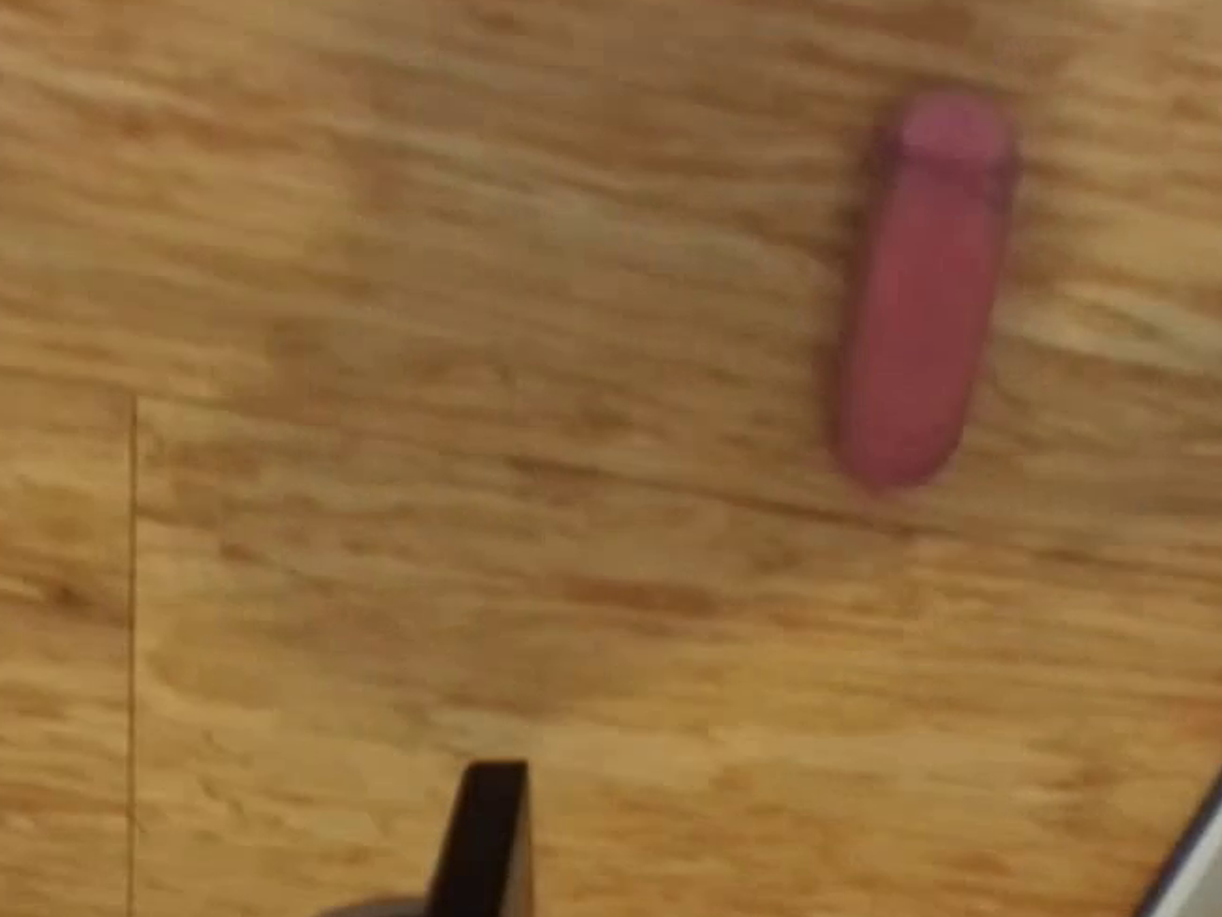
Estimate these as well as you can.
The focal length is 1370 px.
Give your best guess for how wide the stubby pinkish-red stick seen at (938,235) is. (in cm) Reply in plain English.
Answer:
The stubby pinkish-red stick seen at (938,235) measures 2.1 centimetres across.
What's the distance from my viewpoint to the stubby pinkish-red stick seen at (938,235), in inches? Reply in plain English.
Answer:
In camera coordinates, the stubby pinkish-red stick seen at (938,235) has a depth of 8.0 inches.
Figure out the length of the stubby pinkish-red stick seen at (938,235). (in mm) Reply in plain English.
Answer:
Taking its longest dimension, the stubby pinkish-red stick seen at (938,235) measures about 59 millimetres.
